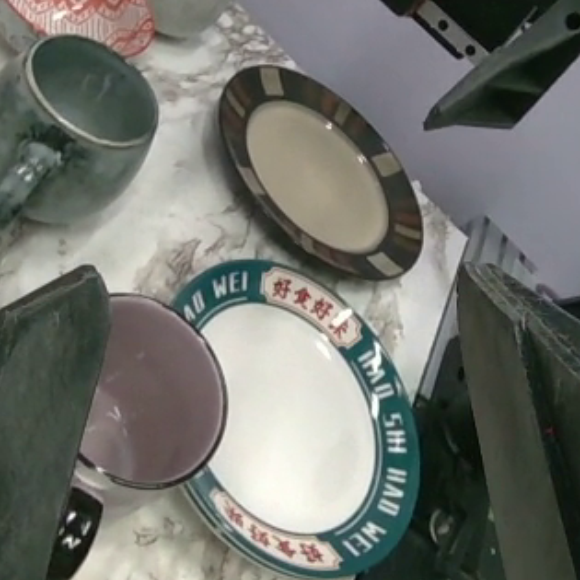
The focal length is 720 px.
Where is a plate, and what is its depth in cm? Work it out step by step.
Pixel: (306, 488)
Edges: (290, 270), (308, 579)
Size in the image = √((308 − 290)² + (579 − 270)²) = 310 px
Actual size ≈ 19.8 cm
Distance = focal length × actual size ÷ size in the image = 720 × 19.8 ÷ 310 = 46.0 cm
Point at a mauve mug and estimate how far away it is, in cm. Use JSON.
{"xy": [159, 402], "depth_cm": 36.0}
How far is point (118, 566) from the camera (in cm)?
34.6
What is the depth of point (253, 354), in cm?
46.5
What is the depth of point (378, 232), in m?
0.642
